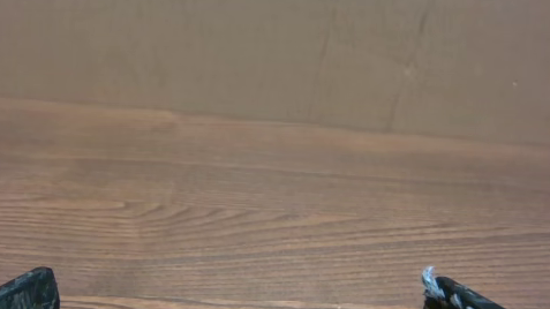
Measured from the camera, pixel (230,34) is 22 inches away.
The distance of pixel (258,269) from pixel (311,299) is about 2 inches.
Of pixel (258,269) and pixel (115,110), nearest the camera position is pixel (258,269).
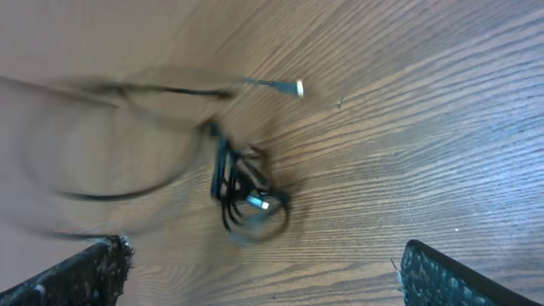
Measured from the camera, pixel (388,150) is 10 inches away.
The distance of pixel (388,150) from pixel (277,64) is about 8 inches.
Of pixel (277,64) and pixel (119,31), nearest the camera position is pixel (277,64).
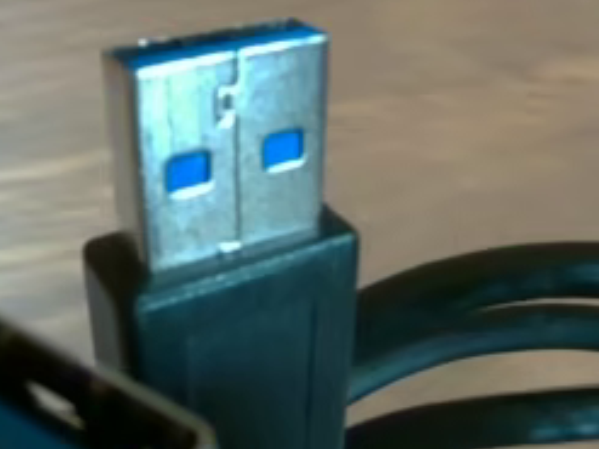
Measured from the camera, pixel (471,175) is 21 inches away.
The distance of pixel (517,6) from pixel (32,74) is about 16 inches.
Of pixel (64,158) and pixel (585,362), nearest the camera position is pixel (64,158).
